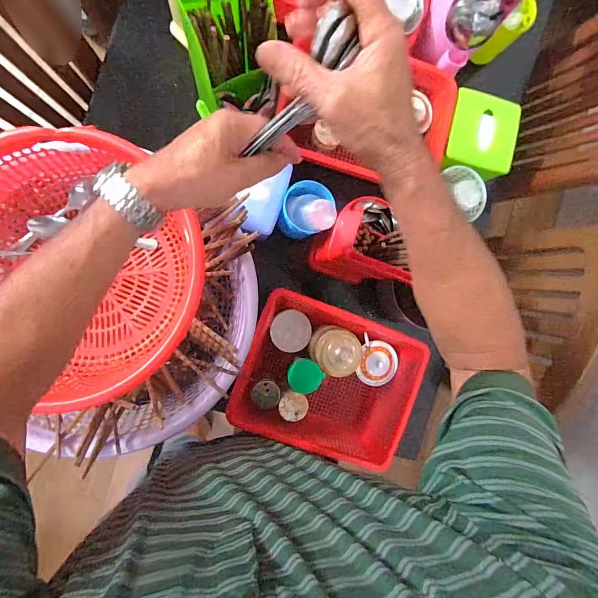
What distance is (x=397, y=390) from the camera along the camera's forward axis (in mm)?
716

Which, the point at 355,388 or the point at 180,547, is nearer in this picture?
the point at 180,547

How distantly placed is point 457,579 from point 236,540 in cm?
15.0

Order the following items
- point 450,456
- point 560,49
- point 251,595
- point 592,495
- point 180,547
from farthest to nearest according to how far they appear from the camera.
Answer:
point 592,495 → point 560,49 → point 450,456 → point 180,547 → point 251,595

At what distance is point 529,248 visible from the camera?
0.737 m

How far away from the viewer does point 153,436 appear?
0.553 meters

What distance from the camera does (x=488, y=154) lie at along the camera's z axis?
0.670m

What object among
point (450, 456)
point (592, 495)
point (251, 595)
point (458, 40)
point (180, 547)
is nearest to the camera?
point (251, 595)

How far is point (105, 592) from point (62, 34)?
2.581 feet

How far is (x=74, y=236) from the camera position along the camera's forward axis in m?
0.292

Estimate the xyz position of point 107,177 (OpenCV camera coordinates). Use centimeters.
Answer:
(-15.8, -10.0, 30.8)

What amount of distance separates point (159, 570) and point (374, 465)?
46.6 cm

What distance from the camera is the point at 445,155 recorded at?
0.668 meters

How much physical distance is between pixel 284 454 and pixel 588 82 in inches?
35.12

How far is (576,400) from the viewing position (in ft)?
3.943

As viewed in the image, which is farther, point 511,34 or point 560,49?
point 560,49

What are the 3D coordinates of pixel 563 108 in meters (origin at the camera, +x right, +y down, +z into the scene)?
(0.538, -0.386, 0.758)

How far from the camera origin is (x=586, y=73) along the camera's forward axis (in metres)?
0.737

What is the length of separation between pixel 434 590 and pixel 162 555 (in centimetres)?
17.8

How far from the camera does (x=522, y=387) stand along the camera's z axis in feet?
1.089

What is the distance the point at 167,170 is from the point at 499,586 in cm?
35.8

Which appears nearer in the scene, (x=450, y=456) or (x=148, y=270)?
(x=450, y=456)

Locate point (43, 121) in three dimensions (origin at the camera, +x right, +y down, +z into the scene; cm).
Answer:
(-44.9, -31.2, 65.6)
